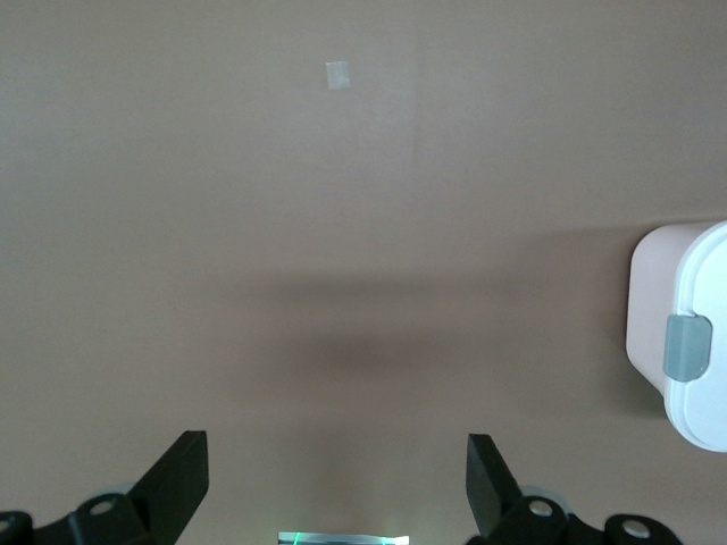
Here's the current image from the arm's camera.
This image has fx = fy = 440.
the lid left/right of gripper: right
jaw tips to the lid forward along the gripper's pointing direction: 24.8 cm
